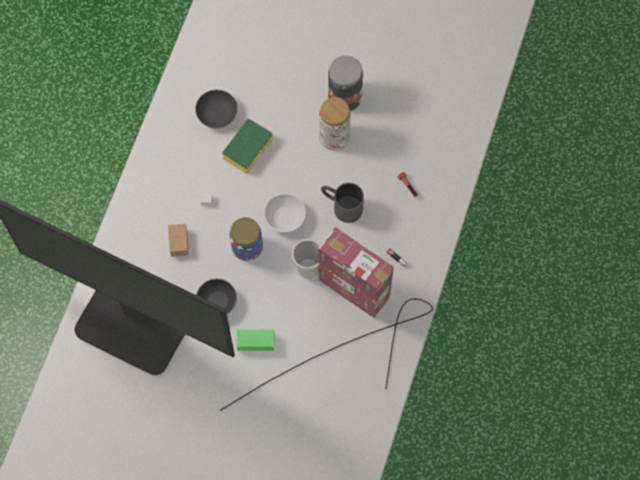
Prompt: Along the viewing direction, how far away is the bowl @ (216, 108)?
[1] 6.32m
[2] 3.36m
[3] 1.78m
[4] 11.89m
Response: [2] 3.36m

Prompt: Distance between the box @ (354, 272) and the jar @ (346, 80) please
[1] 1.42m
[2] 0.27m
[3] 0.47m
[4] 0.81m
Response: [3] 0.47m

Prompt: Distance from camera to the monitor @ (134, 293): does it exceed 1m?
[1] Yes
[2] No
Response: [1] Yes

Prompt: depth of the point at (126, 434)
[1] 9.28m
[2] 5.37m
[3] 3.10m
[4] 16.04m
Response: [3] 3.10m

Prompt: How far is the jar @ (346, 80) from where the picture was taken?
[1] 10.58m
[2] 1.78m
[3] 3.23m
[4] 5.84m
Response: [3] 3.23m

